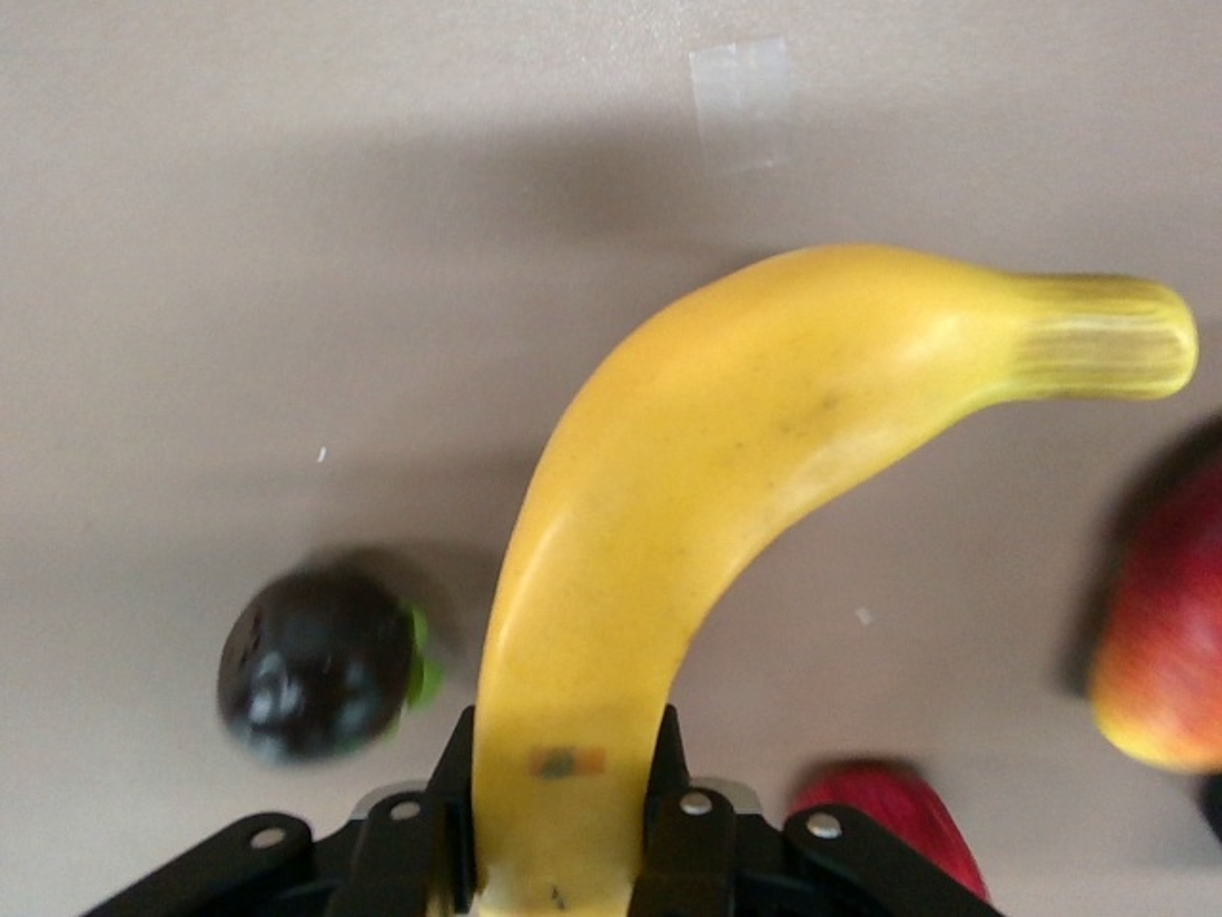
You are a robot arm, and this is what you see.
which farther the banana vs the dark purple fruit: dark purple fruit
range the banana near (724, 480) to the dark purple fruit near (316, 660) (inches): 6.2
the dark purple fruit width estimate (inches): 2.3
